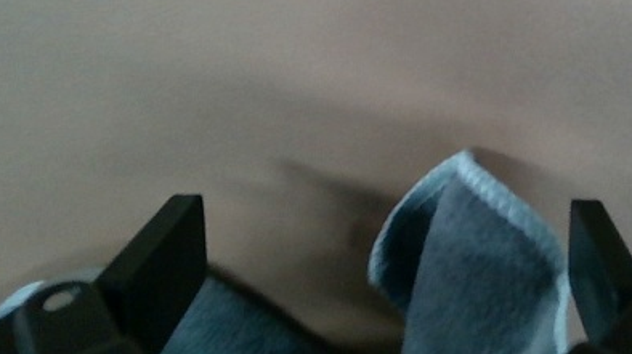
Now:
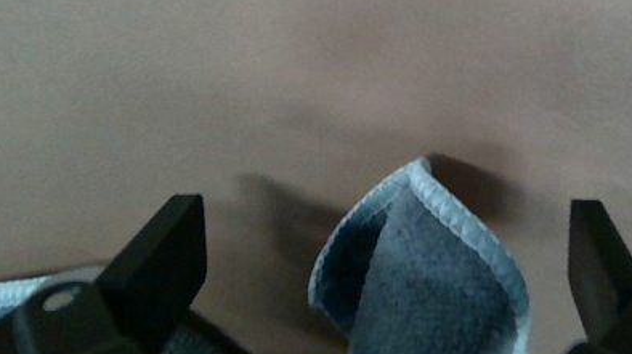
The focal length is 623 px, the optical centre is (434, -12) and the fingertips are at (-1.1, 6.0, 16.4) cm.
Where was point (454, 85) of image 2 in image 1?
[480, 78]
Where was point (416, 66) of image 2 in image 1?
[442, 60]
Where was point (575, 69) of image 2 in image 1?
[599, 69]
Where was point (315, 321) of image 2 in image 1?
[363, 296]
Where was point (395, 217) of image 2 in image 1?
[446, 202]
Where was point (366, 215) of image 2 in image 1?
[417, 202]
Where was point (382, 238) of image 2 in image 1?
[435, 221]
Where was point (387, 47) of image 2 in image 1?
[412, 41]
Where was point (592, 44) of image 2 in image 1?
[616, 46]
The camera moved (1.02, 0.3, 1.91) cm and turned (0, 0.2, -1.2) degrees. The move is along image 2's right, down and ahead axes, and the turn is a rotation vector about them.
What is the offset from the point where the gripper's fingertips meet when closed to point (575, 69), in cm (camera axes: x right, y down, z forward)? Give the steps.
Match in image 1: (599, 69)
Lens distortion: small
With the camera's turn undone = (599, 69) rotated by (0, -0.2, 1.2) degrees = (595, 72)
Parallax in x = 595 − 575 = 20 px
Pixels from centre = 595 − 434 = 161 px
Depth = (focal length × move right − pixels from centre × move ahead) / parallax = (623 × 1.02 − 161 × 1.91) / 20 = (635.46 − 307.51) / 20 = 327.95 / 20 = 16.4 cm
Right of the camera = (x − centre x) × depth / focal length = (575 − 434) × 16.4 / 623 = 3.7 cm
Down from the camera = (y − centre y) × depth / focal length = (69 − (-12)) × 16.4 / 623 = 2.1 cm
Offset = (right, down, depth) − fingertips = (3.7, 2.1, 16.4) − (-1.1, 6.0, 16.4) = (4.8, -3.9, 0.0) cm
If I closed now, would that point be between the fingertips? no
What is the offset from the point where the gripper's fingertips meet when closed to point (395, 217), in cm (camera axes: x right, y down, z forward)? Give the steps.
Match in image 1: (446, 202)
Lens distortion: small
With the camera's turn undone = (446, 202) rotated by (0, -0.2, 1.2) degrees = (439, 202)
Parallax in x = 439 − 395 = 44 px
Pixels from centre = 439 − 434 = 5 px
Depth = (focal length × move right − pixels from centre × move ahead) / parallax = (623 × 1.02 − 5 × 1.91) / 44 = (635.46 − 9.55) / 44 = 625.91 / 44 = 14.2 cm
Right of the camera = (x − centre x) × depth / focal length = (395 − 434) × 14.2 / 623 = -0.9 cm
Down from the camera = (y − centre y) × depth / focal length = (217 − (-12)) × 14.2 / 623 = 5.2 cm
Offset = (right, down, depth) − fingertips = (-0.9, 5.2, 14.2) − (-1.1, 6.0, 16.4) = (0.2, -0.8, -2.2) cm
If I closed now, would that point be between the fingertips? yes
